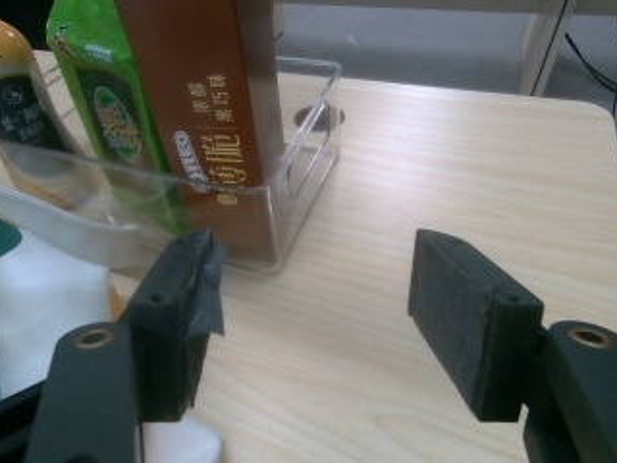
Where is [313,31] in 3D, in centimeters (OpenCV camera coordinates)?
(2.3, -102.8, 216.4)

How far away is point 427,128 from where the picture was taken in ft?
1.284

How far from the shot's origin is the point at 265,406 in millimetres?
221

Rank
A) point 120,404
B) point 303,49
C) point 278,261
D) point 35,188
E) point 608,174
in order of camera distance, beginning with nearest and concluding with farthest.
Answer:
point 120,404
point 278,261
point 35,188
point 608,174
point 303,49

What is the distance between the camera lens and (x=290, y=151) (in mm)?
246

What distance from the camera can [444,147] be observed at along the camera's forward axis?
37.0cm

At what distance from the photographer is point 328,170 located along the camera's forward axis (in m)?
0.353

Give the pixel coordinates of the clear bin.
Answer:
(305,182)

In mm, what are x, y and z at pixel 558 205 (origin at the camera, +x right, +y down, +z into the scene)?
(180, -19, 316)

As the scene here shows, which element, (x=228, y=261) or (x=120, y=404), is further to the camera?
(x=228, y=261)

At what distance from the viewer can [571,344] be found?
67 mm

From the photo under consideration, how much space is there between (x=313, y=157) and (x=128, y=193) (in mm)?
137

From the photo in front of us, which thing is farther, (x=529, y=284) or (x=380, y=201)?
(x=380, y=201)

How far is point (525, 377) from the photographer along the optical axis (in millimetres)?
74

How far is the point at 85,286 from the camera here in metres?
0.222

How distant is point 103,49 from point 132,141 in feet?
0.203

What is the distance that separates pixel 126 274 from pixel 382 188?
20.4cm

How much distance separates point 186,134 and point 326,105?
126mm
